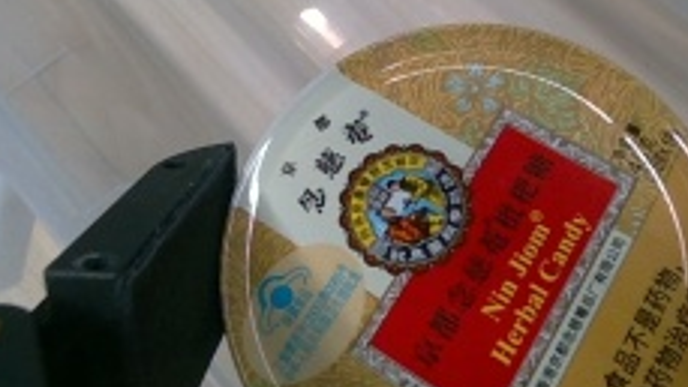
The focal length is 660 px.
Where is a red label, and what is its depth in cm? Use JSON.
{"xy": [464, 322], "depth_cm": 7.9}
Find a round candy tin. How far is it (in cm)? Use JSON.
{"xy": [482, 271], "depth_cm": 8.0}
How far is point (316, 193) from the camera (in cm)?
8.2
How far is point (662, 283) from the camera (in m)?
0.080
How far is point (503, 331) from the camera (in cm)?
7.9
